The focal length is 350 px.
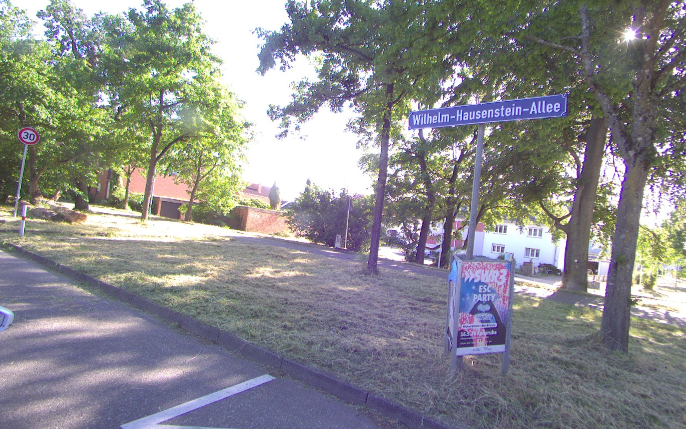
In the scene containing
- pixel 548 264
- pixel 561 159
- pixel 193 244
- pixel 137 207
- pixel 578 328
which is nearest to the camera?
pixel 578 328

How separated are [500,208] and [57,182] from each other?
28.4 m

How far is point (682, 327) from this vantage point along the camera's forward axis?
8810 mm

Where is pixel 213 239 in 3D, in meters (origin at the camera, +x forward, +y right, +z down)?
(16.37, -6.07, 0.70)

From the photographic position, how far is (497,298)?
11.4 ft

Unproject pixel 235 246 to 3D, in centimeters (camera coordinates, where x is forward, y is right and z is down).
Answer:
(1396, -431, 86)

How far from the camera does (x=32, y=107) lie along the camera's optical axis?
1619 cm

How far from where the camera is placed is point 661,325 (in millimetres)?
8634

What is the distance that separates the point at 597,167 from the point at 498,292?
45.5 feet

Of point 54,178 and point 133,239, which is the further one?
point 54,178

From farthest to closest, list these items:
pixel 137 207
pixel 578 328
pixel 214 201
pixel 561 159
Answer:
pixel 137 207 → pixel 214 201 → pixel 561 159 → pixel 578 328

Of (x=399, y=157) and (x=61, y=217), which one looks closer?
(x=61, y=217)

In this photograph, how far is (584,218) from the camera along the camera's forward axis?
1407 centimetres

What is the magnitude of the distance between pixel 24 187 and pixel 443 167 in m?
26.8

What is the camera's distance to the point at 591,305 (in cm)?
1086

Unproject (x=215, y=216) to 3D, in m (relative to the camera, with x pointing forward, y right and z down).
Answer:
(29.42, -10.79, -0.62)

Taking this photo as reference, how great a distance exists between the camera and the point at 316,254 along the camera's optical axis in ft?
53.9

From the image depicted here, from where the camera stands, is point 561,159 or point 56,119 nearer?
point 561,159

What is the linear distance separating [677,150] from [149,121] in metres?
18.9

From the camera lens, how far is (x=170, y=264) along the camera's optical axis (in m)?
7.93

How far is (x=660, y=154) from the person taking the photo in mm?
4496

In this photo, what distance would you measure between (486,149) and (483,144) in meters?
0.11

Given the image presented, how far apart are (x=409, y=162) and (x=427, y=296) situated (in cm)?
1883
